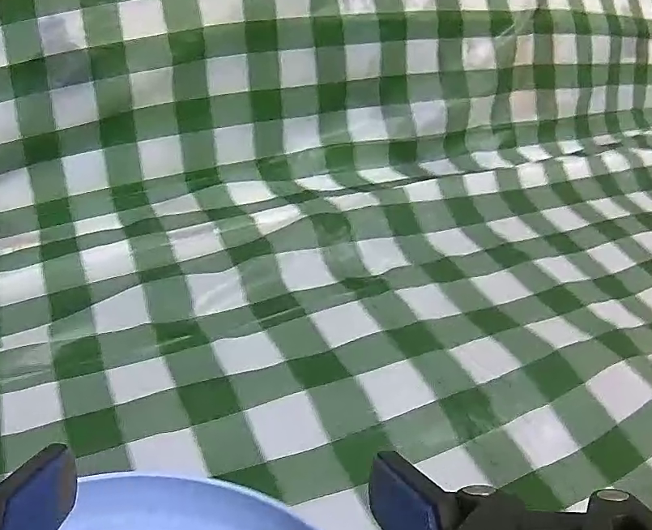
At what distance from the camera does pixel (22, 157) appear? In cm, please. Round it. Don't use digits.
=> Forty-one centimetres
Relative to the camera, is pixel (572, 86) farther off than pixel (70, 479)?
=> Yep
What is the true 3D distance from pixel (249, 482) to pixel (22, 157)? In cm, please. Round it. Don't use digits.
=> Thirty-one centimetres
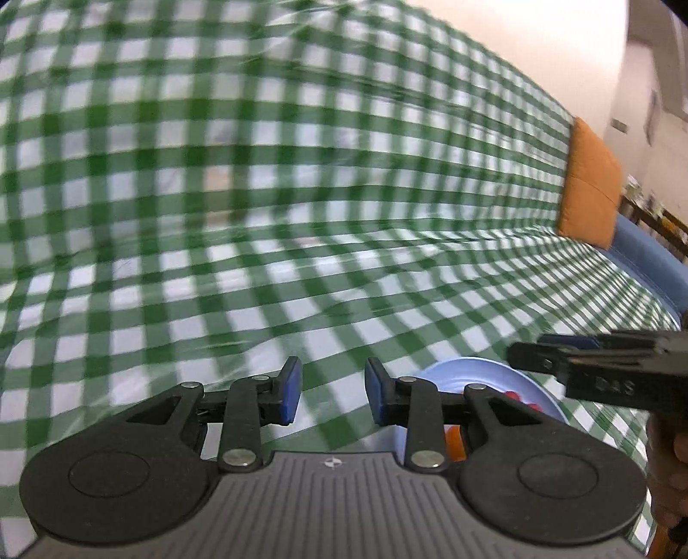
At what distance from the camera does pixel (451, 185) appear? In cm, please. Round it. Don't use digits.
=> Fifty-seven centimetres
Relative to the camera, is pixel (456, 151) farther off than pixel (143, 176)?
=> Yep
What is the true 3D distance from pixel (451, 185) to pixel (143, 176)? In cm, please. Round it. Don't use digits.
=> Fifty-two centimetres
